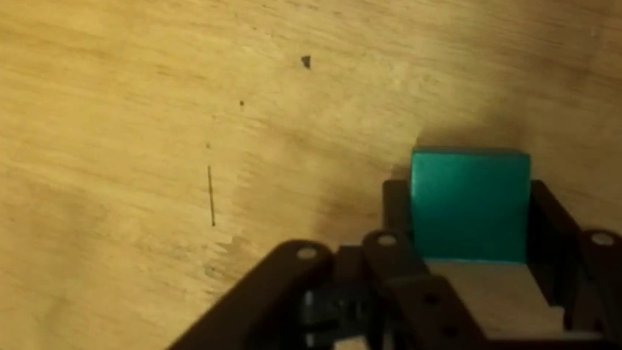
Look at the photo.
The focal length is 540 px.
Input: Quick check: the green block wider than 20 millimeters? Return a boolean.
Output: True
